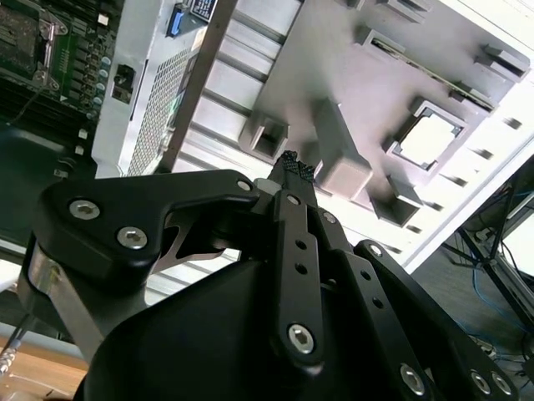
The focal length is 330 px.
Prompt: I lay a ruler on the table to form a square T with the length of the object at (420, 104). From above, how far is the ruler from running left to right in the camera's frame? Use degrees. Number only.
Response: 82

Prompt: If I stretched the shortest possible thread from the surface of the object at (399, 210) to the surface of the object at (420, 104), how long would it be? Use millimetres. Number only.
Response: 71

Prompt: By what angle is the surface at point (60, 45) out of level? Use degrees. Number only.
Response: 3

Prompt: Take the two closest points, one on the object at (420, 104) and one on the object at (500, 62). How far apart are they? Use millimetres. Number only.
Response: 47

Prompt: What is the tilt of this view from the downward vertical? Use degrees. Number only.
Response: 35

